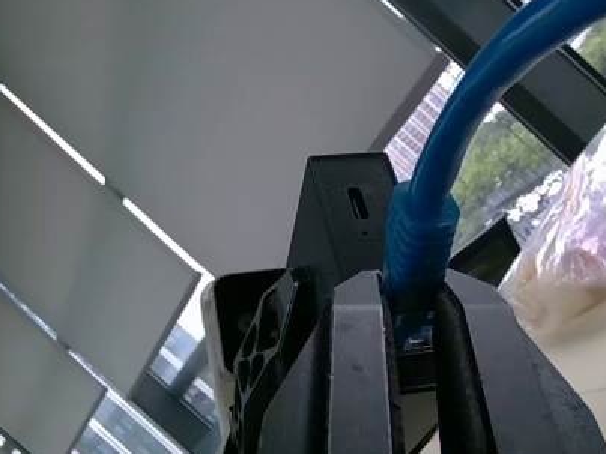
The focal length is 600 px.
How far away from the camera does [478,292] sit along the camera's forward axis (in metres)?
0.08

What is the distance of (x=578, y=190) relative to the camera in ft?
1.75

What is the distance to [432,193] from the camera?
0.08 m

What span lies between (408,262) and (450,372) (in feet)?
0.06

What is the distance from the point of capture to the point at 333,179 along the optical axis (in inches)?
5.91

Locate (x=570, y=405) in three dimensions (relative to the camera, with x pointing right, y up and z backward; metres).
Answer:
(0.030, -0.020, -0.062)

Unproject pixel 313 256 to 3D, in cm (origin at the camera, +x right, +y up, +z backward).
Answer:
(0.3, -0.7, -14.5)

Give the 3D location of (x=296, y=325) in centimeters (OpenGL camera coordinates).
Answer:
(-0.1, -2.4, -14.4)

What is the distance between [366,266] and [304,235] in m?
0.03

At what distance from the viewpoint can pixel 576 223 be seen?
0.51 metres

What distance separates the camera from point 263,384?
152mm

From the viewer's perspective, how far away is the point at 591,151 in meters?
0.55

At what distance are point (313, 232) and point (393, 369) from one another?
80mm

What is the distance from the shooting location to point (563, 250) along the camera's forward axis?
0.51 meters

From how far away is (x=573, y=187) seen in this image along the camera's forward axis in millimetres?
545

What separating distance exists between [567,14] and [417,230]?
33mm

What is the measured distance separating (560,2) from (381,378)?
1.76 inches
